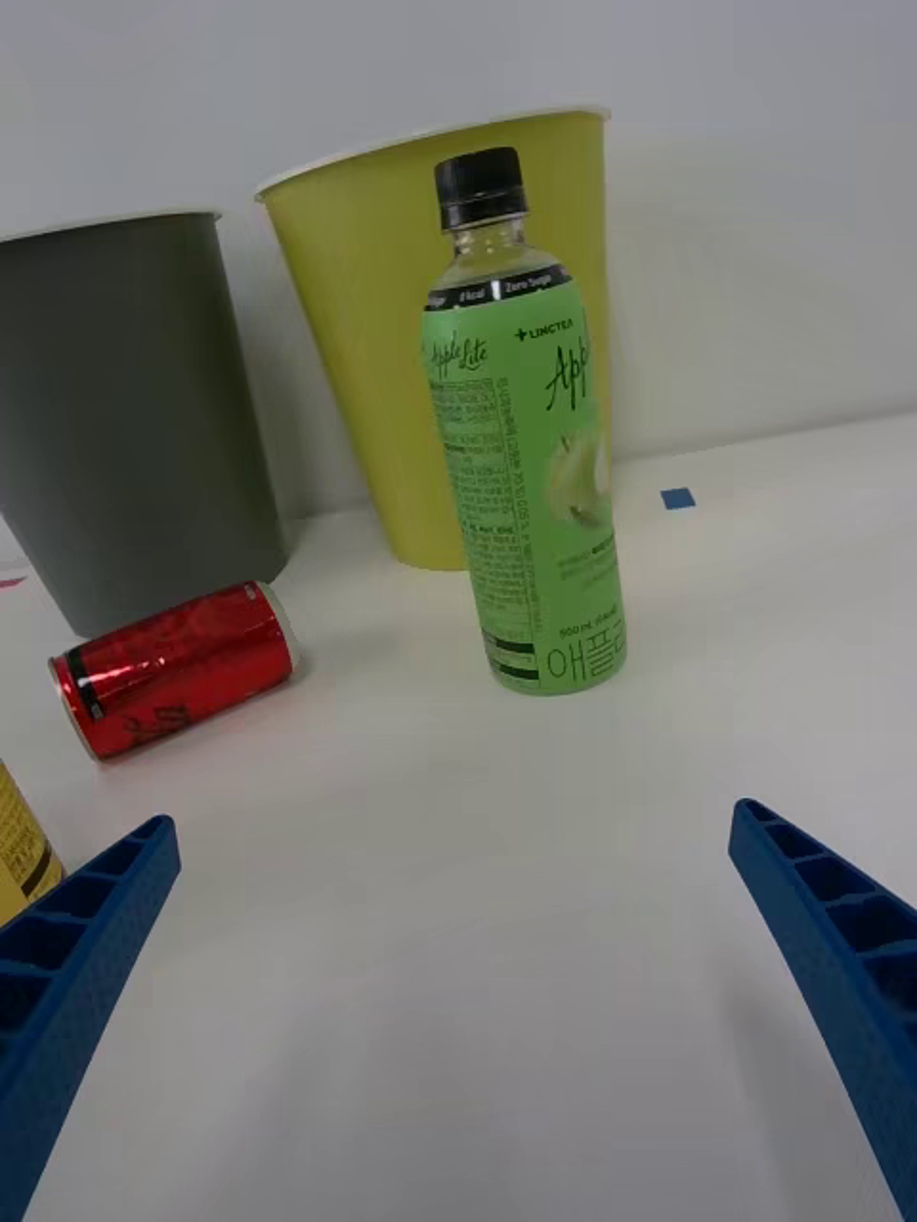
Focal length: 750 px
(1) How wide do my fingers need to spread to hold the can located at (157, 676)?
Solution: About 5.4 cm
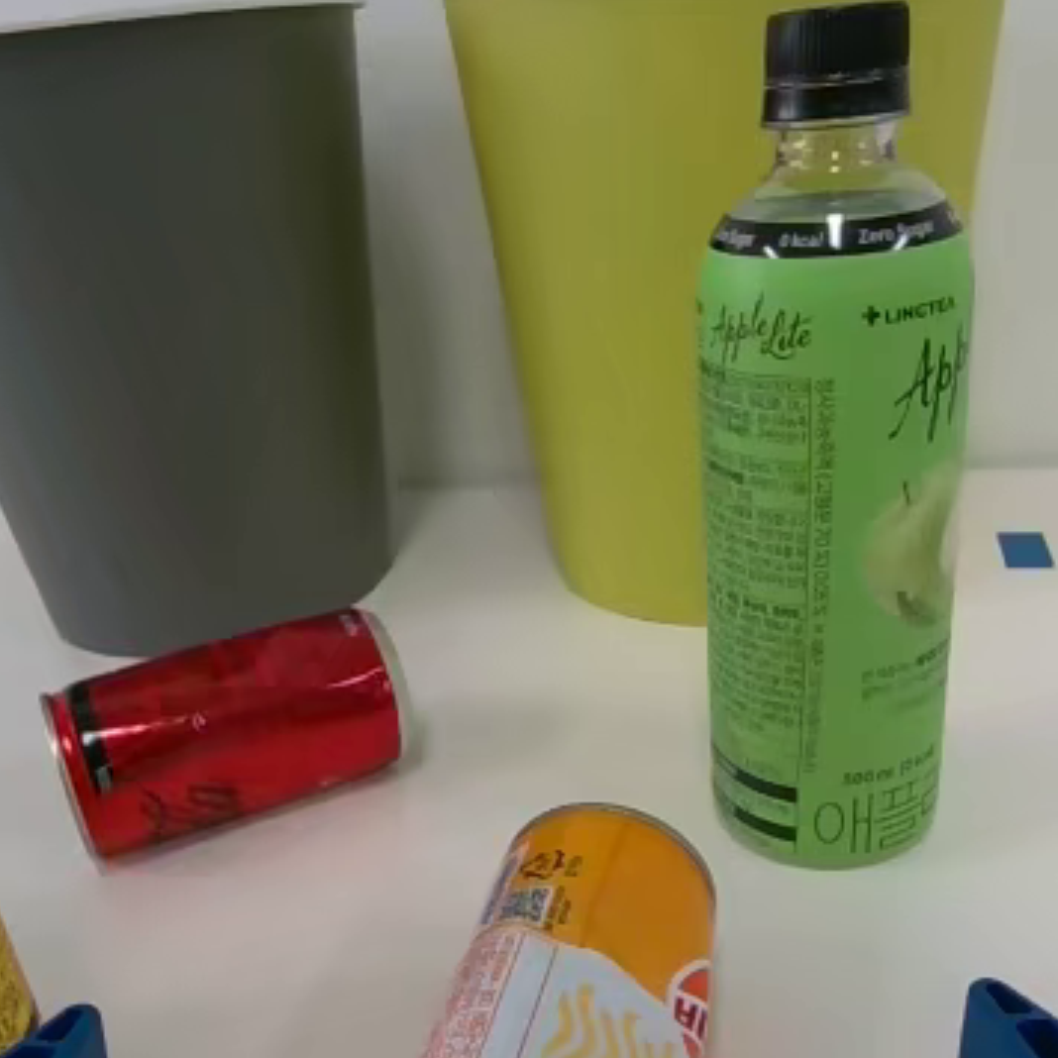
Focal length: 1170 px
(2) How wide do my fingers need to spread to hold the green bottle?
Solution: About 6.1 cm
